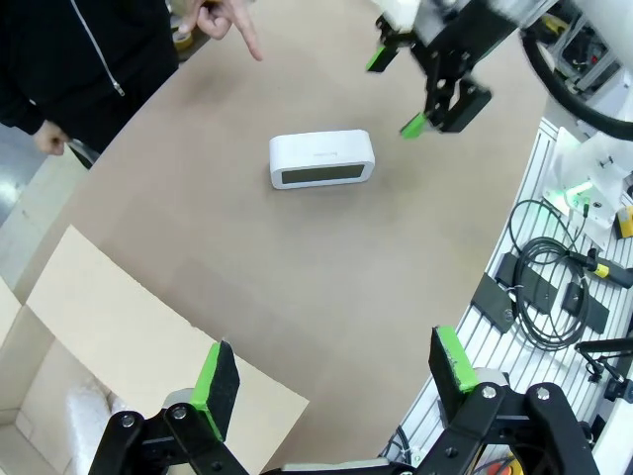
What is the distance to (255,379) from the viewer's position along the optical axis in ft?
1.097

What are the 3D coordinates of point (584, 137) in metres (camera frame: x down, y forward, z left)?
(-0.620, 1.655, -1.619)

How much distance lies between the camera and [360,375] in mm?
444

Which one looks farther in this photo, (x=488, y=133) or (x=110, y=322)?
(x=488, y=133)

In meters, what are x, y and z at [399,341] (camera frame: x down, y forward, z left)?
(0.136, 0.458, -0.113)

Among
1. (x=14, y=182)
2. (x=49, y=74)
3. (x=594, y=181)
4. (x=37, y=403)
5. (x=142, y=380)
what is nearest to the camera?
(x=142, y=380)

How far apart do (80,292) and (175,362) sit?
0.460 feet

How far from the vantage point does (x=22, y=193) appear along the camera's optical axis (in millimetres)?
1378

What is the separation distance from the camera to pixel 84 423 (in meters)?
0.395

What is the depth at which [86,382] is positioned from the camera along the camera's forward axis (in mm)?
413

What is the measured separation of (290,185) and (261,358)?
0.770 feet

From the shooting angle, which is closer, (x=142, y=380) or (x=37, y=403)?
(x=142, y=380)

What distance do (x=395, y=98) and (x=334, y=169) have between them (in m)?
0.200

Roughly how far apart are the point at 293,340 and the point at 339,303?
0.078 meters

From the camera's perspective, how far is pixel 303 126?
0.527 meters

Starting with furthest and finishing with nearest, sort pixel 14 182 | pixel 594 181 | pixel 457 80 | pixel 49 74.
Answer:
pixel 14 182
pixel 594 181
pixel 49 74
pixel 457 80

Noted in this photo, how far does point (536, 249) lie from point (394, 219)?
378 millimetres

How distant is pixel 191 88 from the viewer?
53.5cm

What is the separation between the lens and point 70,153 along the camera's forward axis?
4.718ft

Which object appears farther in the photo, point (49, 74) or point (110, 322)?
point (49, 74)

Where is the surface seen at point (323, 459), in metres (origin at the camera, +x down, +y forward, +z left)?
(0.290, 0.413, -0.012)

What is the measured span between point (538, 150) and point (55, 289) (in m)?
0.957

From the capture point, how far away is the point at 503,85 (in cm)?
57.9
